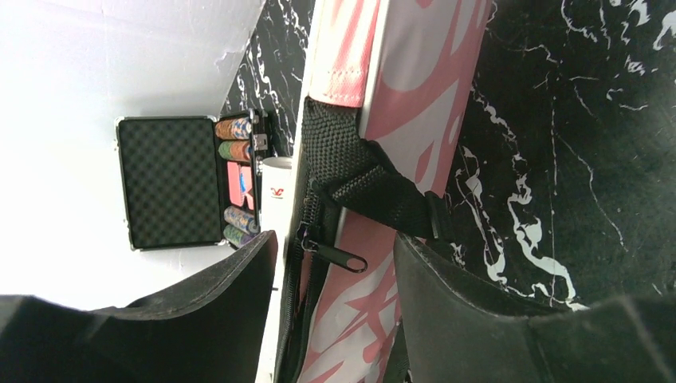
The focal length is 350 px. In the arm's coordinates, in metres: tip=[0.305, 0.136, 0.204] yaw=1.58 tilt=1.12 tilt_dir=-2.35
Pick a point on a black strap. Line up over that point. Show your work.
Black strap: pixel (358, 183)
Spot straight below the gripper: (548, 198)
Gap right in the picture ≈ 0.010 m (measured parallel to the ground, though from here the point appears left of the landing spot)
Gap up in the picture ≈ 0.026 m
Picture right, in the arm's axes = (cos(yaw), sin(yaw)) = (cos(1.58), sin(1.58)) = (-0.009, 1.000)
Picture up, in the arm's axes = (-sin(yaw), cos(yaw)) = (-1.000, -0.009)
Move = gap right × picture right + gap up × picture up = 0.010 × (-0.009, 1.000) + 0.026 × (-1.000, -0.009) = (-0.026, 0.010) m
New position = tip + move = (0.305, 0.136) + (-0.026, 0.010) = (0.279, 0.146) m
Distance to move = √((-0.026)² + 0.010²) = 0.028 m
Lined up before the move (within 0.02 m)? 0.028 ≥ 0.02, so no
